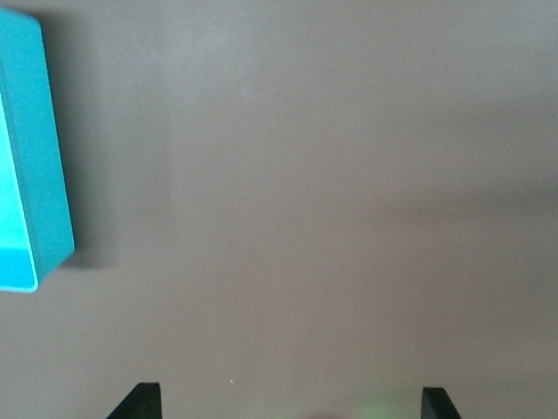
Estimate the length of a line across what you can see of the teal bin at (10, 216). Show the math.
True size ~ 32.0 cm
Edge pixels: (12, 11), (12, 290)
Size in pixels = 290 - 11 = 279 px
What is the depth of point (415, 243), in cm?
59.8
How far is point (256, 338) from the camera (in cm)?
66.4
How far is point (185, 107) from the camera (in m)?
0.549
